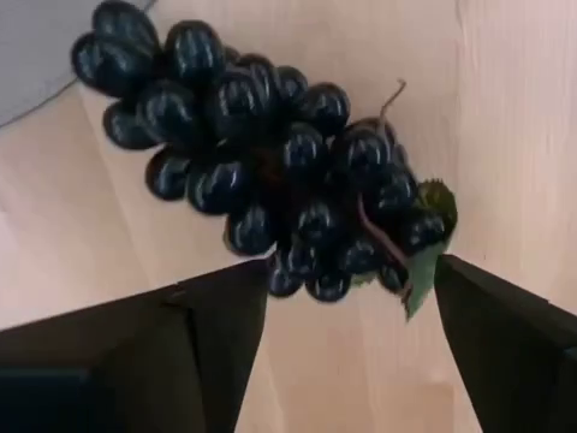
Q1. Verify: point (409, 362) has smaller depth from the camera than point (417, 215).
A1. Nope.

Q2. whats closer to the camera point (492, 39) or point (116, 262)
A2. Point (492, 39), it seems.

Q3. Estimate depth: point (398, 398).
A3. 22.9 centimeters, roughly.

